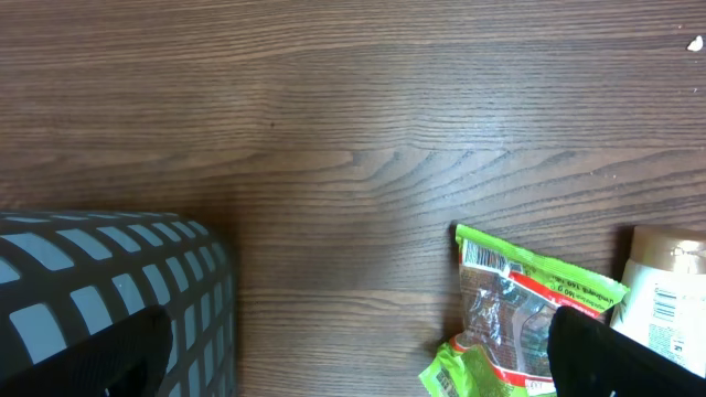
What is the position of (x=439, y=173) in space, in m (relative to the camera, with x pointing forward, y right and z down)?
(0.308, 0.073, -0.022)

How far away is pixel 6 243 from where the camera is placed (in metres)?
0.129

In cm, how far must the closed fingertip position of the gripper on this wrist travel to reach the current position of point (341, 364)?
26.2

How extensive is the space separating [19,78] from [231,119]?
20.7cm

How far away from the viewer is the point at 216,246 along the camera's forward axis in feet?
0.887

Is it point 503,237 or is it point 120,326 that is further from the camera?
point 503,237

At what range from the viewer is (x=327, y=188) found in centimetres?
31.7

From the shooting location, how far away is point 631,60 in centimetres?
29.0

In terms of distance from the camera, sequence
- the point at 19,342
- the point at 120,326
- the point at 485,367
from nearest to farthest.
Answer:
the point at 120,326, the point at 19,342, the point at 485,367

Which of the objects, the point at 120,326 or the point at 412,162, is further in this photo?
the point at 412,162

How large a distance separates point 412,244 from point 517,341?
11.0 centimetres

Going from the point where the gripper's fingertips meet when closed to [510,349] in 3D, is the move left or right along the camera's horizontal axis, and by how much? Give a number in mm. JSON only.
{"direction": "right", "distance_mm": 117}

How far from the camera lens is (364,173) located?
313mm

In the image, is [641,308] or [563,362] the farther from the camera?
[641,308]

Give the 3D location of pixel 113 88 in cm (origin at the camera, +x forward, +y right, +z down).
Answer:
(32.4, -22.1, -10.2)

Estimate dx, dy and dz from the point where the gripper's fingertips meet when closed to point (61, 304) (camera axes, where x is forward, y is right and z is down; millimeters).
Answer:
(30, -103, 3)

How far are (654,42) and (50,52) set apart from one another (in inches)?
20.66

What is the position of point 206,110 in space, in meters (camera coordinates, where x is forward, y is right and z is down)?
(0.319, -0.132, -0.080)

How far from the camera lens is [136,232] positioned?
197mm

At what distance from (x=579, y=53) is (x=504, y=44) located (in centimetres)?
6.1

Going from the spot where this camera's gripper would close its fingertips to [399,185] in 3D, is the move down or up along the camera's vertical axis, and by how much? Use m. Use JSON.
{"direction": "up", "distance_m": 0.046}

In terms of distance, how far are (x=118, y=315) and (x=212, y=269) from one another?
10.1 cm

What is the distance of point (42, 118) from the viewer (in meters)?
0.332

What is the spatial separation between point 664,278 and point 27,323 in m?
0.365

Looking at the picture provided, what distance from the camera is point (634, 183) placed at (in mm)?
297

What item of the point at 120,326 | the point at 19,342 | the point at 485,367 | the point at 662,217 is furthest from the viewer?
the point at 662,217

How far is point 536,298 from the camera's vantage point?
274 millimetres
